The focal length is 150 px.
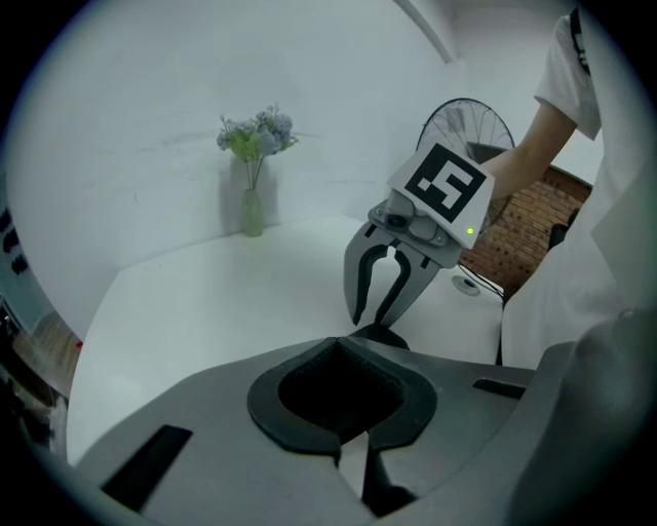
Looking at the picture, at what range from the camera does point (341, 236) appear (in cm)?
44.9

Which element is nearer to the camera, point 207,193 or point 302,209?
point 207,193

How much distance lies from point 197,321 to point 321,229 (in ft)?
1.306

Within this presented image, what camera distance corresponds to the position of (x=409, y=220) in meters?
0.128

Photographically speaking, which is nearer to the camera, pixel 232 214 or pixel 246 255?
pixel 246 255

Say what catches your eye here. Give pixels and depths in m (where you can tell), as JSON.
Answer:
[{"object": "white table", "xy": [206, 309], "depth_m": 0.194}, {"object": "floor fan", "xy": [467, 122]}]

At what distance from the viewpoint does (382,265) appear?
1.092 ft

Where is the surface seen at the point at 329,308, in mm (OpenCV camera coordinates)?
(-5, 70, 224)

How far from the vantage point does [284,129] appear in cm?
26.4

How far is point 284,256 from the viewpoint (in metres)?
0.341

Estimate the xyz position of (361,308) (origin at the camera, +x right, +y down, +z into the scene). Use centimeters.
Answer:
(3.2, 5.3, 16.6)

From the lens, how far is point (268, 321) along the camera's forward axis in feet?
0.643

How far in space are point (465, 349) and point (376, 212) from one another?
0.220 m

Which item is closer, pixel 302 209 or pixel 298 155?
pixel 298 155

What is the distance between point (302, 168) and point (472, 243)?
0.519 m

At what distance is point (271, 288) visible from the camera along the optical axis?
0.251 meters

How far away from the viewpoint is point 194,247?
13.78 inches

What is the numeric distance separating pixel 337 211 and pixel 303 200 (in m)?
0.168
